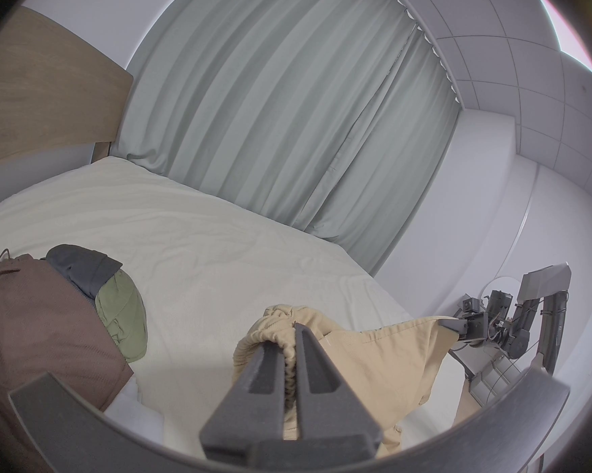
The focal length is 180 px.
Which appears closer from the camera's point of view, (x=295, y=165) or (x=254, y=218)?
(x=254, y=218)

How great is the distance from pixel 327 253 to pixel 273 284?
73.7 cm

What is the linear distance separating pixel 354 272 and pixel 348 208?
1.978 ft

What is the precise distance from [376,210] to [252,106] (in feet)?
4.62

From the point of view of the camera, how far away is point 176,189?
78.6cm

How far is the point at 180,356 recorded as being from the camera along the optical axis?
0.708ft

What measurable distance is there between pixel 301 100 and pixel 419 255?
6.429ft

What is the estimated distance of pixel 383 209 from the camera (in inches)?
66.57

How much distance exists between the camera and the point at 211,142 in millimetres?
906

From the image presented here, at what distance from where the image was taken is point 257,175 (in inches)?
44.07

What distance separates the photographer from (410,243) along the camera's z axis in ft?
6.21

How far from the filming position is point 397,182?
159.5cm

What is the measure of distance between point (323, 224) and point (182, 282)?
1.28 m

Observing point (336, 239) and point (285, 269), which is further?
point (336, 239)

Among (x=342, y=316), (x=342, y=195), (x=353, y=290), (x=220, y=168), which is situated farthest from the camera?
(x=342, y=195)

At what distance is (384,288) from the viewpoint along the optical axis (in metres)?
1.97

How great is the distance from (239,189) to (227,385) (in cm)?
109.3

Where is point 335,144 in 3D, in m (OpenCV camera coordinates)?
(0.301, -0.695, 1.219)

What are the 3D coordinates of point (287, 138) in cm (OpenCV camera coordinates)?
(-4.8, -65.5, 107.3)

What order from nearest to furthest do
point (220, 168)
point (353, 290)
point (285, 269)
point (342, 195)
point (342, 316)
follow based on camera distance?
point (342, 316), point (285, 269), point (353, 290), point (220, 168), point (342, 195)

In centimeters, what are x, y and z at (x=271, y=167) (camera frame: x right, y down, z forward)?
(-16.7, -46.9, 114.1)

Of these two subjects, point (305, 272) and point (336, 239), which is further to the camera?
point (336, 239)

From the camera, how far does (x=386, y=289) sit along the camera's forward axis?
6.432ft
